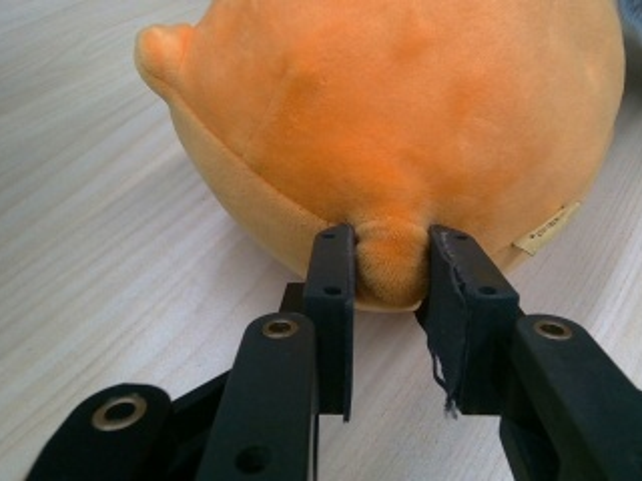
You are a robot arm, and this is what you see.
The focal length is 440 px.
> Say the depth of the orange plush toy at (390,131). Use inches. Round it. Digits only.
4
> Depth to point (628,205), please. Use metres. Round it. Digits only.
0.19
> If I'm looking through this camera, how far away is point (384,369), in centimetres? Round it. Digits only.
15
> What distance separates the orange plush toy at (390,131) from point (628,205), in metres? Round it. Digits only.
0.16
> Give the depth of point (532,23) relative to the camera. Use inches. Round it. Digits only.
4
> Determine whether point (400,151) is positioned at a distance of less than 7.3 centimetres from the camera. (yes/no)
No.
